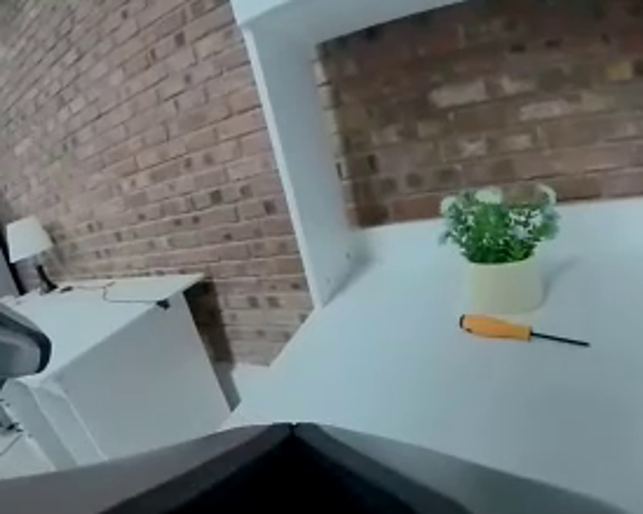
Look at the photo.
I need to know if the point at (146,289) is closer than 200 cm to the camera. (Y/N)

Y

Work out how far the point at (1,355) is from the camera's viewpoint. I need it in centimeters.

15.4 cm

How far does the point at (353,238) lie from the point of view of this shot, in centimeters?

83.0 cm

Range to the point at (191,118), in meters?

0.955 m

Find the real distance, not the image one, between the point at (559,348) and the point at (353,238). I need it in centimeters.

51.3 cm

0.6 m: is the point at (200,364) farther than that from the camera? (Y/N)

Y

